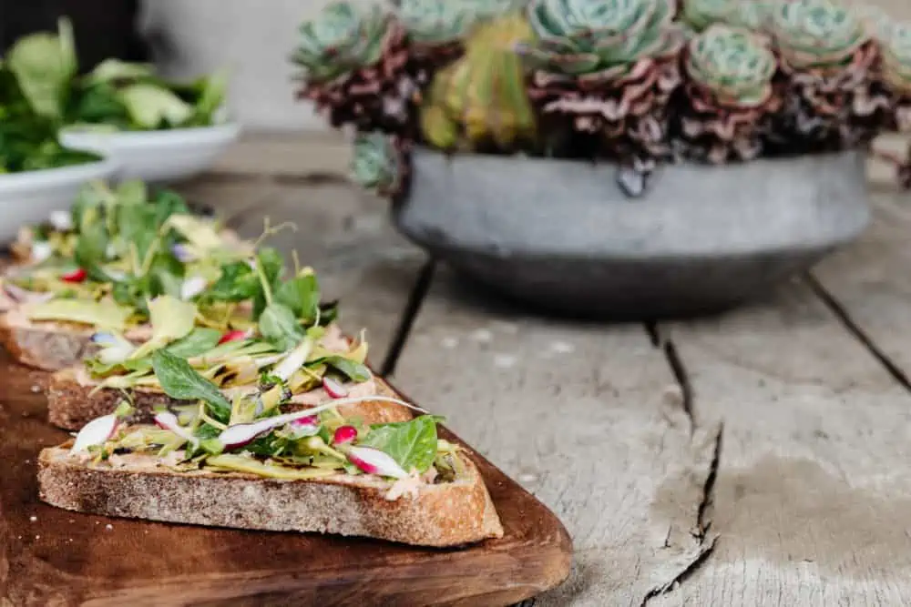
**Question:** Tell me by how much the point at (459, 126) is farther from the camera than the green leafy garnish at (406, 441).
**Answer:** 28.6cm.

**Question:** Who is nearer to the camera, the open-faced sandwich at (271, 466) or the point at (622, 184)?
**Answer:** The open-faced sandwich at (271, 466).

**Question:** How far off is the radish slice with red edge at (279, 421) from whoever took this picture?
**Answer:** 60.3cm.

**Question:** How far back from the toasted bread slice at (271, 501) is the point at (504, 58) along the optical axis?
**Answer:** 26.5cm.

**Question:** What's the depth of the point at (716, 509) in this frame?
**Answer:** 66.6cm.

